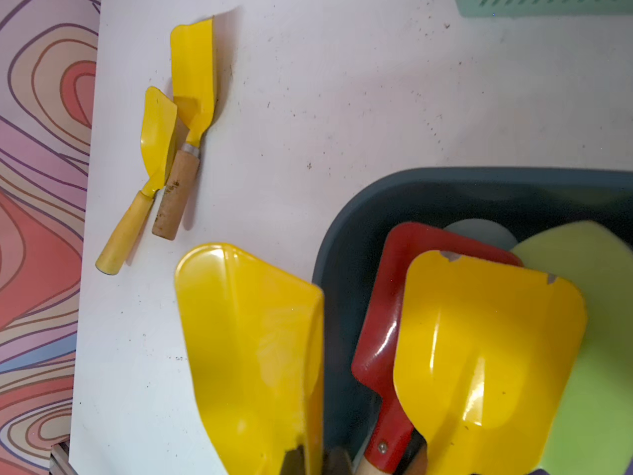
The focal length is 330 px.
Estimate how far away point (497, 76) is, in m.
0.184
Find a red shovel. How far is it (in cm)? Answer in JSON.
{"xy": [413, 238], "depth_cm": 16.1}
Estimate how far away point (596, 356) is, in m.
0.120
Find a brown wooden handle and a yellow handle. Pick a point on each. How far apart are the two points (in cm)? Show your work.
Brown wooden handle: at (181, 180), depth: about 32.2 cm
Yellow handle: at (125, 234), depth: about 38.2 cm
Gap across the image: about 9.8 cm
Depth gap = 38.2 - 32.2 = 6.0 cm
Distance = sqrt(gap across the image^2 + depth gap^2) = sqrt(9.8^2 + 6.0^2) = 11.5 cm
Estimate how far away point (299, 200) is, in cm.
26.3
